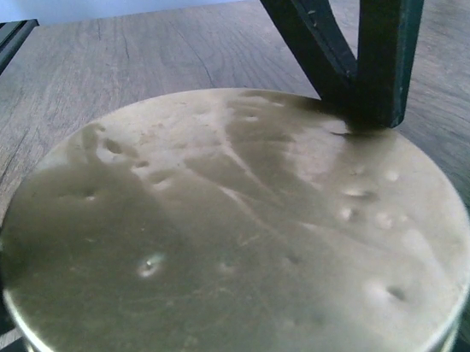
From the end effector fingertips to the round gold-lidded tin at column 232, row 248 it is 5.0 centimetres.
